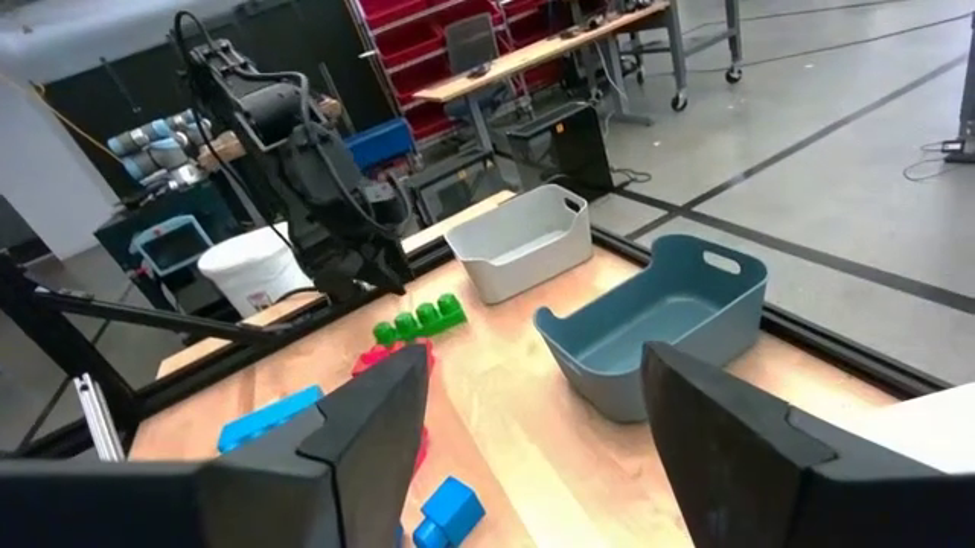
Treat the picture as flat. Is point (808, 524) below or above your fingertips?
below
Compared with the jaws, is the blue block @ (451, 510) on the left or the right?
left
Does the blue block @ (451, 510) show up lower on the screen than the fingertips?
yes
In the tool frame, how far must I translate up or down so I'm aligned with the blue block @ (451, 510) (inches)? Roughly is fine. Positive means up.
-10
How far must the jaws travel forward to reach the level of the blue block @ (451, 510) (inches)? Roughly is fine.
8
